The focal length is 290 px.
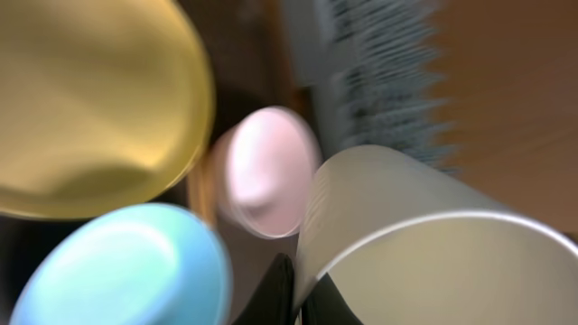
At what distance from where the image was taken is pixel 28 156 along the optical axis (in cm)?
17.6

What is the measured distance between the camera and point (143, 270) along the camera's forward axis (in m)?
0.214

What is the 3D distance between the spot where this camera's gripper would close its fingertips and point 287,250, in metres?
0.257

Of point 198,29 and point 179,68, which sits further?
point 198,29

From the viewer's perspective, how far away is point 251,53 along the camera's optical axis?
1.078ft

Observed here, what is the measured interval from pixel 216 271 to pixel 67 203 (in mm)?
108

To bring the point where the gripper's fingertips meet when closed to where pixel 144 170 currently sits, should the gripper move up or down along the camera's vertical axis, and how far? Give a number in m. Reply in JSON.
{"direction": "up", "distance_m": 0.028}

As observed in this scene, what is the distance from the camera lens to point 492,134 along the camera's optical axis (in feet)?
2.304

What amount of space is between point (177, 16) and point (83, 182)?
14.9cm

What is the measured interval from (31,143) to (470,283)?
248 mm

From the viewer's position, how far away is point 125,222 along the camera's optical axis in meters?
0.200

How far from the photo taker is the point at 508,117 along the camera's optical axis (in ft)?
2.224

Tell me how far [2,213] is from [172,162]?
10.2 cm

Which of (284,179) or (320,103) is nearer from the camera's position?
(284,179)

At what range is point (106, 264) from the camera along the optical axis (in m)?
0.196

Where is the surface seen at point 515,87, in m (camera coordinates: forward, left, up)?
(0.661, -0.511, 0.173)

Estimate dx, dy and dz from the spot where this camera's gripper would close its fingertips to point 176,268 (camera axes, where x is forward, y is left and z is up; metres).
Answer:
(0.131, 0.088, -0.048)

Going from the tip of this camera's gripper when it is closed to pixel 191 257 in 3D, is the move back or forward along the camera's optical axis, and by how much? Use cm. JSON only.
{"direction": "forward", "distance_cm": 12.6}

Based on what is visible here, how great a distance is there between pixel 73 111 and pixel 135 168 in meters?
0.054

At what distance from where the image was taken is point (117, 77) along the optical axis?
8.63 inches

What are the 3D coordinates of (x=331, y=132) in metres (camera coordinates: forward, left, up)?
(0.368, -0.051, 0.039)

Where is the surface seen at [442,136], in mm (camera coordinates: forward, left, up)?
(768, -397, 69)

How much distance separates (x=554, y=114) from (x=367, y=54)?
1.872ft

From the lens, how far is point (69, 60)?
0.196 meters

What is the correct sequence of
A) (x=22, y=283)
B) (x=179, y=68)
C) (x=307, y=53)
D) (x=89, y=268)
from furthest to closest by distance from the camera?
(x=307, y=53) → (x=179, y=68) → (x=89, y=268) → (x=22, y=283)

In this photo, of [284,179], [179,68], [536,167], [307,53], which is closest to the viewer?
[179,68]

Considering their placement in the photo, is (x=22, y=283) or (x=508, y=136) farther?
(x=508, y=136)
